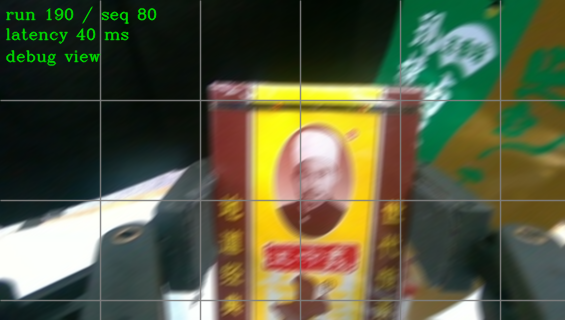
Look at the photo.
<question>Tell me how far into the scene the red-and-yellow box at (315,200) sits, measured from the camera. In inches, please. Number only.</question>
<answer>3.4</answer>
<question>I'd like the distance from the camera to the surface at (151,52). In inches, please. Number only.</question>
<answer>36.5</answer>
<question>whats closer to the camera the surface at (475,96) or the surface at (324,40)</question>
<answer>surface at (475,96)</answer>
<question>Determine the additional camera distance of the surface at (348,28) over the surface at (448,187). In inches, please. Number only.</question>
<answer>44.6</answer>
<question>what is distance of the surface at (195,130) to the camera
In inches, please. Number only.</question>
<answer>45.6</answer>
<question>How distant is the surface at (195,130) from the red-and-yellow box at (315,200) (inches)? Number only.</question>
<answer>44.8</answer>
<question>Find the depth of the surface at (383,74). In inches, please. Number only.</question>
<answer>8.7</answer>
